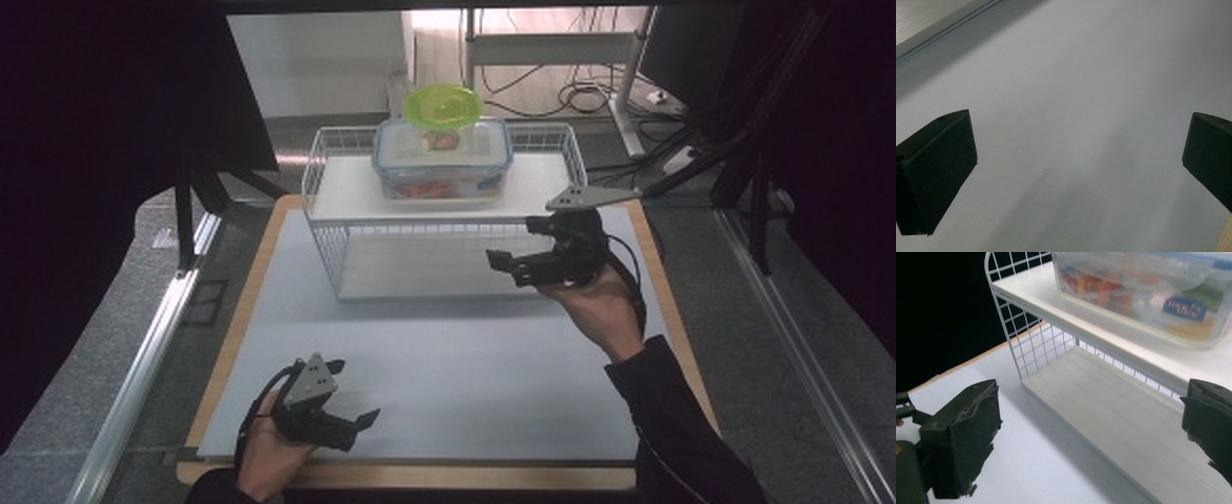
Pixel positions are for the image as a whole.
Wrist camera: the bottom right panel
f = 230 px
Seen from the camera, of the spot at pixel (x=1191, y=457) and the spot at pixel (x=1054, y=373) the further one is the spot at pixel (x=1054, y=373).
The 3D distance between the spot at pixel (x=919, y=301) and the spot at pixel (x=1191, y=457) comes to 46.7 inches.
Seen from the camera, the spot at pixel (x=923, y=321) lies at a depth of 42.6 inches.
